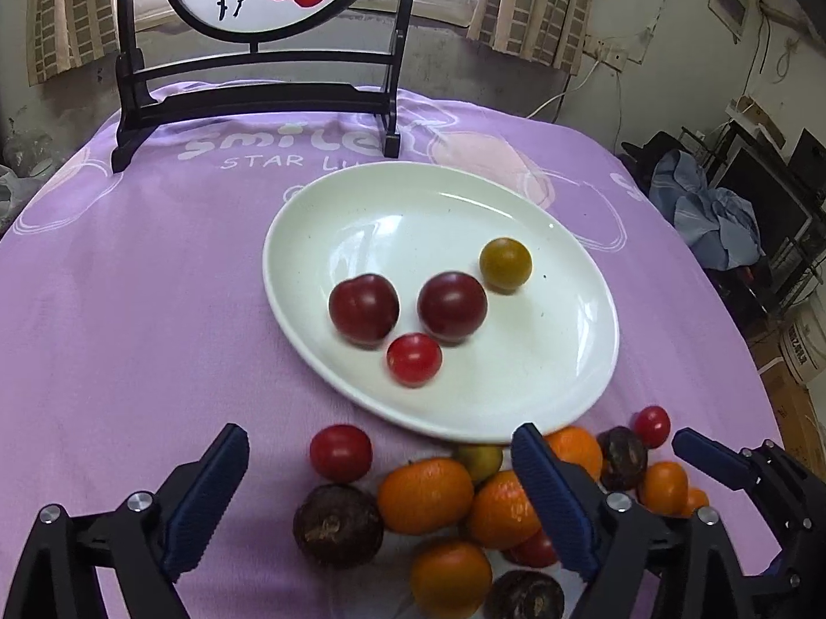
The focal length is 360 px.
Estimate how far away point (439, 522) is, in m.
0.141
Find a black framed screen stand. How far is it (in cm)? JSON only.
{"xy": [144, 112], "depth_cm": 33.2}
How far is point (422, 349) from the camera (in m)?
0.187
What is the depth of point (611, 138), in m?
0.977
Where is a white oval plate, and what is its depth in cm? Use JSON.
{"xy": [540, 361], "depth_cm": 22.7}
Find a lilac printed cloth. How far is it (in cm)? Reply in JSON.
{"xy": [115, 329], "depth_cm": 19.9}
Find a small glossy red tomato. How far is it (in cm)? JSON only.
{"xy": [341, 449], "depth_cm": 16.0}
